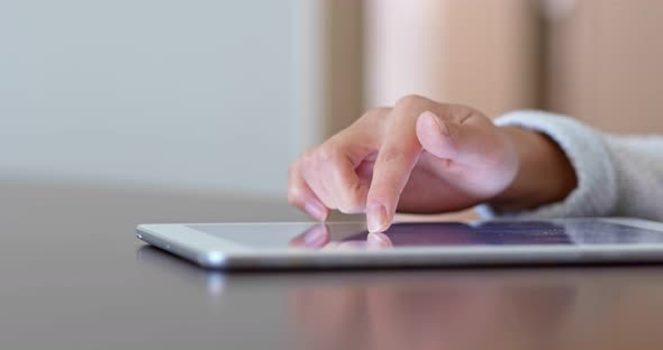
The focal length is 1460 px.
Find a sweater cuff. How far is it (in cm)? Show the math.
Pixel: (581, 162)
Endpoints: (530, 111), (601, 215)
Apparent span = √((601 − 530)² + (215 − 111)²) = 126 px
Actual span ≈ 6.5 cm
Depth = focal length × actual span / apparent span = 1460 × 6.5 / 126 = 75.3 cm
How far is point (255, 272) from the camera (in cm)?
47.1
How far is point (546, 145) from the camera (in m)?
0.774
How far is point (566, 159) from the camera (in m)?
0.779
